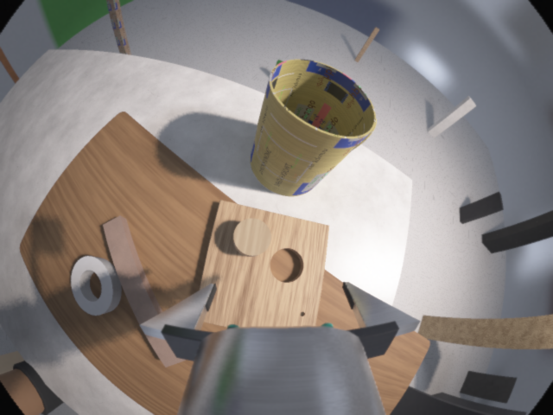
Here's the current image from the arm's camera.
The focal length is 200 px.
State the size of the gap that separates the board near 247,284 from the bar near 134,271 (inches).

1.1 in

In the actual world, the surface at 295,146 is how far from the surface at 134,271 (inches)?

7.1 in

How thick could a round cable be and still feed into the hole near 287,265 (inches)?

1.4 in

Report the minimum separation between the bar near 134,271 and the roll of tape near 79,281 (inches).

0.3 in

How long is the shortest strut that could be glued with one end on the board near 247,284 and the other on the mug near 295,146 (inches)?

1.0 in

